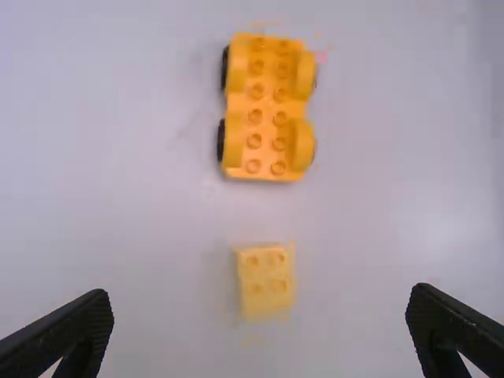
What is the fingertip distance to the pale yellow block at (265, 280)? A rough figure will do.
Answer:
4 in
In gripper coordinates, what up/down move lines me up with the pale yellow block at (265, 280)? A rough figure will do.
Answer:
down 2 in
